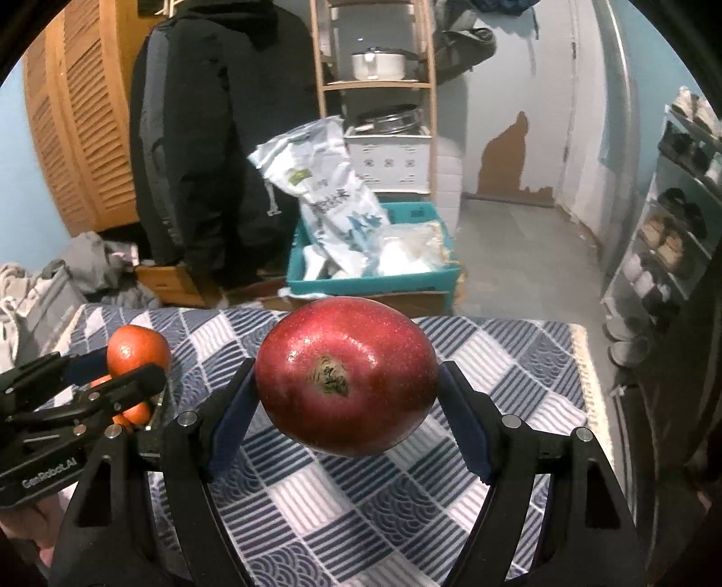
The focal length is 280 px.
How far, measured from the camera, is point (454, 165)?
0.945 m

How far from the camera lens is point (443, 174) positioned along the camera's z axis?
0.979m

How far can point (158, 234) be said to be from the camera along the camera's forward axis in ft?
2.077

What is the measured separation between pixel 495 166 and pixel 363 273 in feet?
4.269

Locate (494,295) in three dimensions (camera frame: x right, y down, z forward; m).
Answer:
(0.545, 0.012, 0.943)

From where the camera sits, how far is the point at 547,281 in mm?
957

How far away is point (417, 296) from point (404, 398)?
19.08 inches

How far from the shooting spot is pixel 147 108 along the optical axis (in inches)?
16.44

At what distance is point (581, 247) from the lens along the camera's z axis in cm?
109.6

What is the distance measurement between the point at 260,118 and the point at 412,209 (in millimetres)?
442

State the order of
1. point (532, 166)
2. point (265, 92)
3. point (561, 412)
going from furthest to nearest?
point (532, 166) > point (265, 92) > point (561, 412)

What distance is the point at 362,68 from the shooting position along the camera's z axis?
0.563 m

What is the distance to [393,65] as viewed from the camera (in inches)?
21.49

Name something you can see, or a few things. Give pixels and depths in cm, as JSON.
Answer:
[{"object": "red fruit", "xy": [346, 375], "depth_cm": 8.6}]

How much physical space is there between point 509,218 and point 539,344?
124.6 centimetres

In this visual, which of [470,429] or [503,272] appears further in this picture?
[503,272]

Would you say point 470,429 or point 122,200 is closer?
point 470,429

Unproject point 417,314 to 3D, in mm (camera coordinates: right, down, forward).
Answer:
(148, 47, 593)
